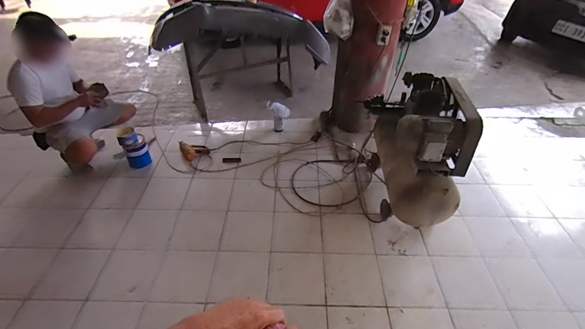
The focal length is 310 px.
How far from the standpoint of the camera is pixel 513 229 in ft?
6.094

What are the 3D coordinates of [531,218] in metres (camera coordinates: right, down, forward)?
(1.483, 0.335, 1.955)

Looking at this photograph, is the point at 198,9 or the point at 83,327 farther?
the point at 198,9

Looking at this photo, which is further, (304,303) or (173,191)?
(173,191)

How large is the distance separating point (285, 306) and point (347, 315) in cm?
29.8

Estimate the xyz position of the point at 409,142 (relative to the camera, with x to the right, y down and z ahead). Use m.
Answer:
(0.581, -0.108, 1.558)

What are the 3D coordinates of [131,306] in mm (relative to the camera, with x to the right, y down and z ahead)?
(-804, 711, 1570)

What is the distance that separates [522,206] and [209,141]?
221.5 centimetres

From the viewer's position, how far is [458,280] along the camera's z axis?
64.32 inches

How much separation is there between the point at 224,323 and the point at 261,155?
190.0cm

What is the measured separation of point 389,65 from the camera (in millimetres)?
2279

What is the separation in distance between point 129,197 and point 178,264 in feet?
2.122

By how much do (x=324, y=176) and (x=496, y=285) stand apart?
3.753 feet

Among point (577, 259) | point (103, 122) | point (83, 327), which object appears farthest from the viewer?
point (103, 122)

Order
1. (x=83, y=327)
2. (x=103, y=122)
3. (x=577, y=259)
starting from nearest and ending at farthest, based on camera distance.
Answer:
1. (x=83, y=327)
2. (x=577, y=259)
3. (x=103, y=122)

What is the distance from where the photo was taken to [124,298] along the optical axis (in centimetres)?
159.1

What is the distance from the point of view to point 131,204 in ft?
6.578

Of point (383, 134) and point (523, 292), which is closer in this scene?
point (523, 292)

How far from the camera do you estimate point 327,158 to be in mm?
2330

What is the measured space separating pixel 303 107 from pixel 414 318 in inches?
73.22

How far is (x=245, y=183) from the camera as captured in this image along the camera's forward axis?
7.066 feet

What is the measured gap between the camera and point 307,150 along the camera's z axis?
94.00 inches

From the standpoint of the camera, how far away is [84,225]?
6.040 feet
